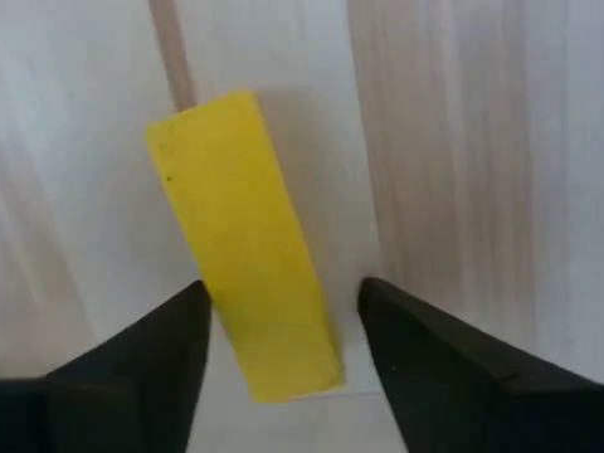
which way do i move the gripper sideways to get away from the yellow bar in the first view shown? right
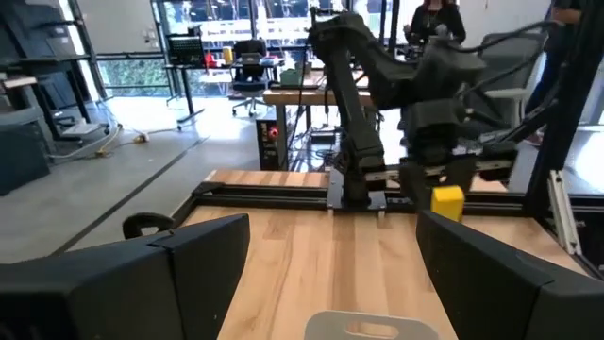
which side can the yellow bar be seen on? right
